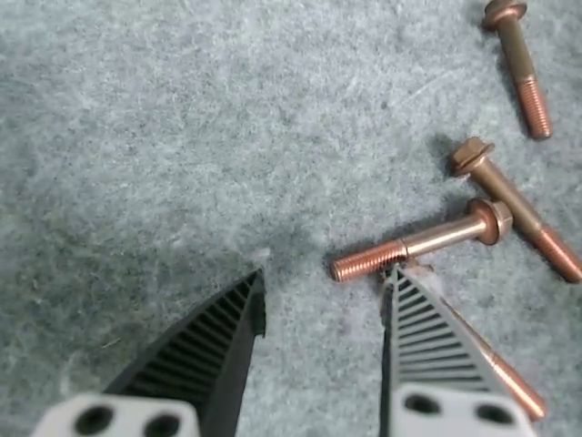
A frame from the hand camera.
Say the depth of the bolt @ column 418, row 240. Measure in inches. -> 6.4 in
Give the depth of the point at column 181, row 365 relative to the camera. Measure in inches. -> 3.5 in
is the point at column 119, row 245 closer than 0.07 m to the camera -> No
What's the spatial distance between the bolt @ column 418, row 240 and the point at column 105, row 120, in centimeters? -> 13.6 cm
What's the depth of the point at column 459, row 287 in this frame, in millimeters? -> 167 mm
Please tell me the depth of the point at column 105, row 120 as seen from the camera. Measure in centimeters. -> 16.9 cm
